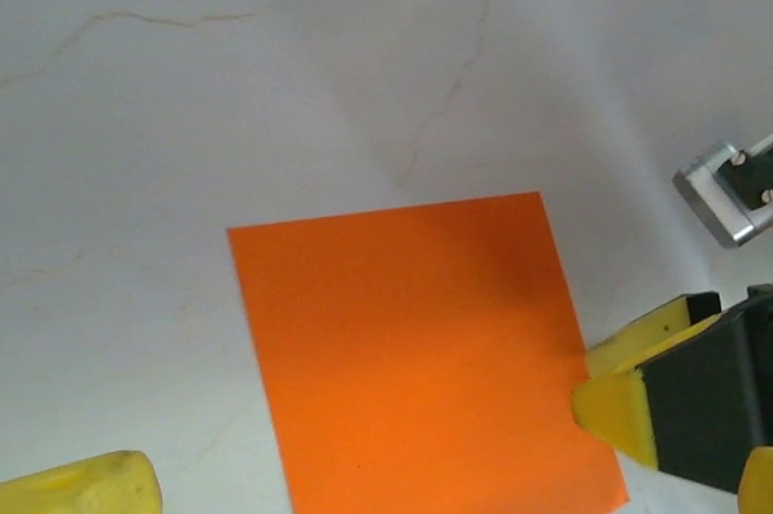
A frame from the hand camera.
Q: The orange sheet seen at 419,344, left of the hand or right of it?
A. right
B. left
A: B
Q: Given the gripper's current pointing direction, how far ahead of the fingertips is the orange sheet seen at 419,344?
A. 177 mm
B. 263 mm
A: A
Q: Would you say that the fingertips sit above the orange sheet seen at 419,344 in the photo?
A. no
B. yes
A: A
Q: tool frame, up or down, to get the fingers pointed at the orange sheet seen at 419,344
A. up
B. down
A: B
